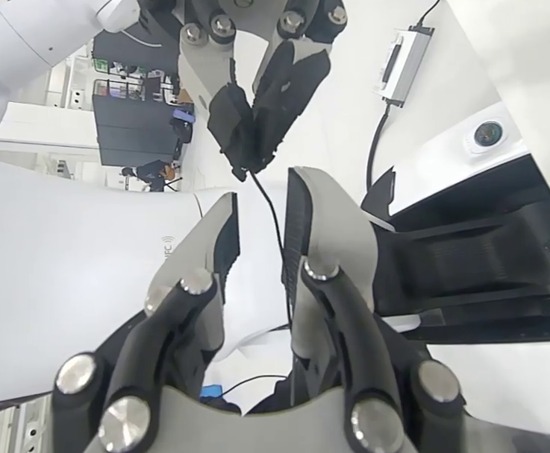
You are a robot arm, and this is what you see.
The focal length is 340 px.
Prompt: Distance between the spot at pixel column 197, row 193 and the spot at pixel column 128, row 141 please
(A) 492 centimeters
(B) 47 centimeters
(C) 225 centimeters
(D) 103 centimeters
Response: A

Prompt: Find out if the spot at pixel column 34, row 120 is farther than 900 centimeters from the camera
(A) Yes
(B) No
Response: B

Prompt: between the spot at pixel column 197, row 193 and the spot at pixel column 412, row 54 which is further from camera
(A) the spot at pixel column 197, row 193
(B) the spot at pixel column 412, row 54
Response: B

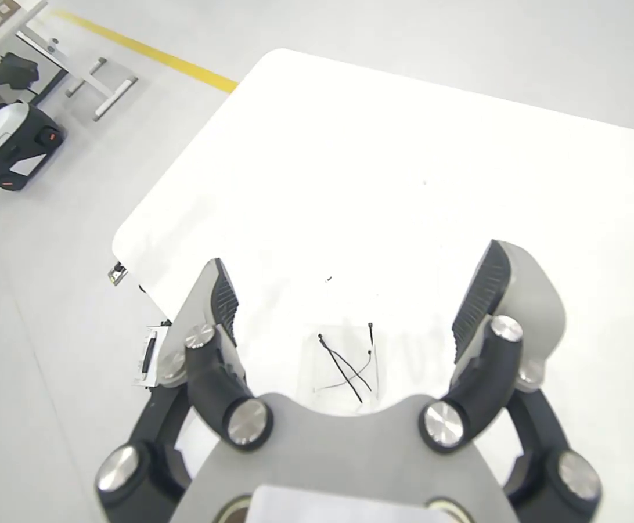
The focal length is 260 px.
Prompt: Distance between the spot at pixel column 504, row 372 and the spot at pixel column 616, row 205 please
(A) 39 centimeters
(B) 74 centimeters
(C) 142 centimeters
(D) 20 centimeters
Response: A

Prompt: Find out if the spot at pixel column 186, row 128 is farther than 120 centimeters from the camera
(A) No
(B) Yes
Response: B

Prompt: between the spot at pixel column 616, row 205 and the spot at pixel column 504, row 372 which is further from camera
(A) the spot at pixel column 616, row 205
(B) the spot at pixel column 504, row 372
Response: A

